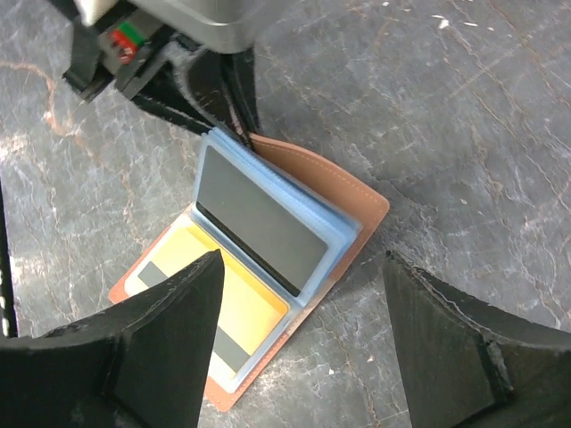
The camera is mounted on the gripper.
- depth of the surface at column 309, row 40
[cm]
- approx. 26.7 centimeters
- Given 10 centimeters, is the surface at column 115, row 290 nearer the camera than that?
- nope
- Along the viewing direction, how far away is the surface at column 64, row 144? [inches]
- approx. 11.2 inches
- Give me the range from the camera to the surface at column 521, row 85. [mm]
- approx. 235 millimeters
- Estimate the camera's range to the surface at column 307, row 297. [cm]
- approx. 21.9 centimeters
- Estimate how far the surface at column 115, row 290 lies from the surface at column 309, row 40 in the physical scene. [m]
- approx. 0.210 meters
